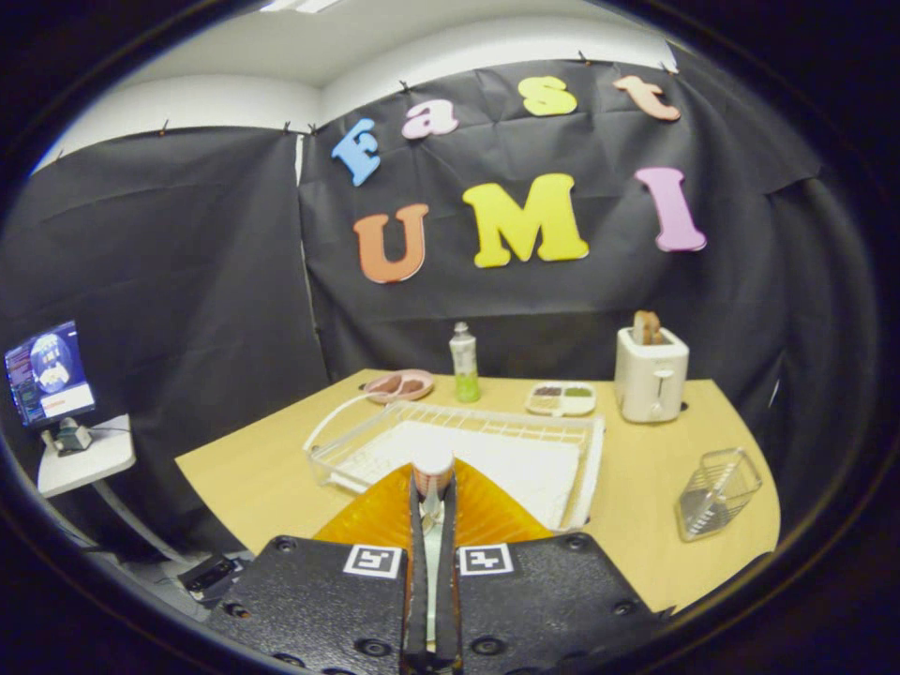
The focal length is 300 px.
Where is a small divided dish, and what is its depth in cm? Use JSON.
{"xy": [561, 397], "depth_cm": 65.6}
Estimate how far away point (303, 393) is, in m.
1.134
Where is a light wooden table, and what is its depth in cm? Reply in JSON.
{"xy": [247, 478], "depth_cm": 40.4}
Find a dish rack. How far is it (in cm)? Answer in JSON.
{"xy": [462, 442], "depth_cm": 51.3}
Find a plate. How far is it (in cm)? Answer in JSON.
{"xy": [399, 383], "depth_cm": 87.2}
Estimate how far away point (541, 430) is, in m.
0.514
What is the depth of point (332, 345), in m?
1.212
